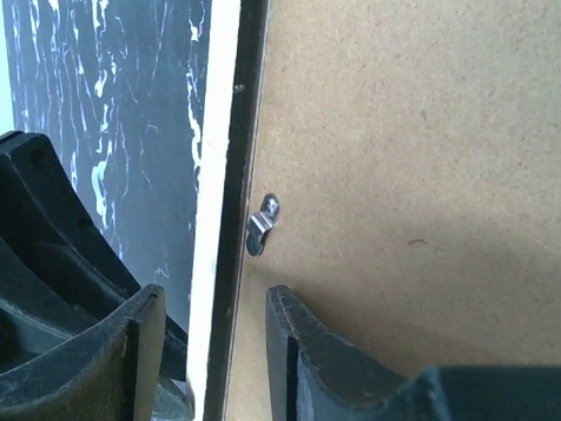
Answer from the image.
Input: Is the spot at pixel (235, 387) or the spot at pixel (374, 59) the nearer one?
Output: The spot at pixel (374, 59).
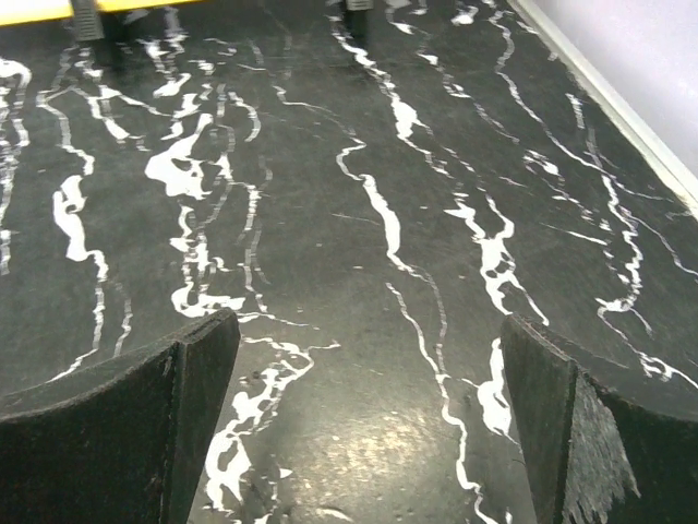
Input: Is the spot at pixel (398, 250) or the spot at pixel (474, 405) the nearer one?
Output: The spot at pixel (474, 405).
